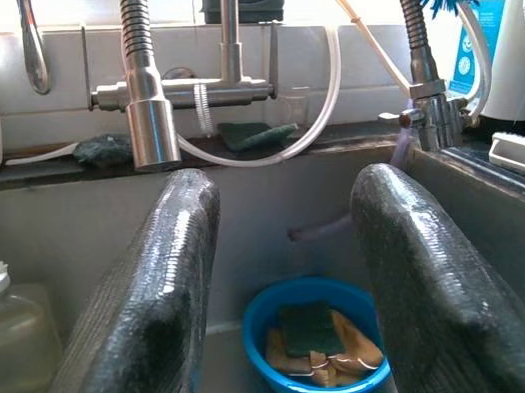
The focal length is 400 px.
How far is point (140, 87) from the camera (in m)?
0.198
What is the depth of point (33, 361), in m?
0.355
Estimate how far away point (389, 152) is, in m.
0.460
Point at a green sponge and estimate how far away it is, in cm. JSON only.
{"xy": [307, 325], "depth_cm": 44.8}
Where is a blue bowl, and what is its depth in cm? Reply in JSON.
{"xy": [345, 297], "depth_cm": 46.5}
